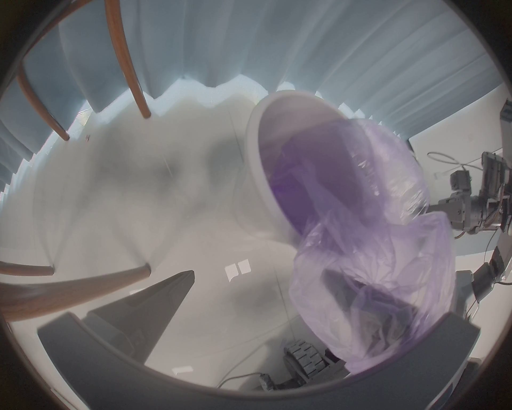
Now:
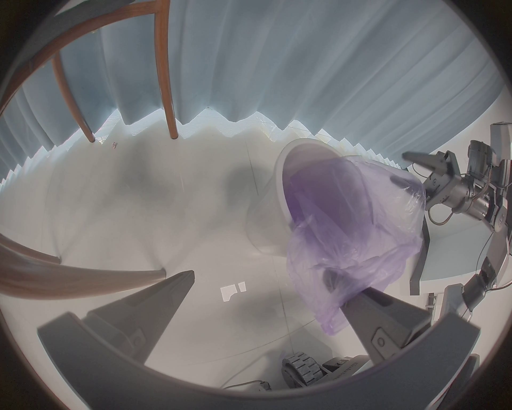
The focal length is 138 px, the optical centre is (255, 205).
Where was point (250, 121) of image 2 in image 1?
[231, 86]
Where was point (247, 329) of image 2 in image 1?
[245, 318]
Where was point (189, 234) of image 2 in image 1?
[171, 222]
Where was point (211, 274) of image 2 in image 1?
[199, 264]
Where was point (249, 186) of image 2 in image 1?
[235, 160]
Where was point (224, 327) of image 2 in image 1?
[220, 318]
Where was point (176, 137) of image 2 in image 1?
[149, 115]
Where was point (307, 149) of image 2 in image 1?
[297, 105]
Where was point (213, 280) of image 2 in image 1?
[203, 270]
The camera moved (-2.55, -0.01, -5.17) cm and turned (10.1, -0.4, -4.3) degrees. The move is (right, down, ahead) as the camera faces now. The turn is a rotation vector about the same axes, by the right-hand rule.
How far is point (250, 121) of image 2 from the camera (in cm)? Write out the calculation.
Match in image 1: (231, 86)
Lens distortion: too large to triangulate
Depth ≈ 52.0 cm
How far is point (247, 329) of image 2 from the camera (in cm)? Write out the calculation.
Match in image 1: (245, 318)
Lens distortion: too large to triangulate
Depth ≈ 28.2 cm
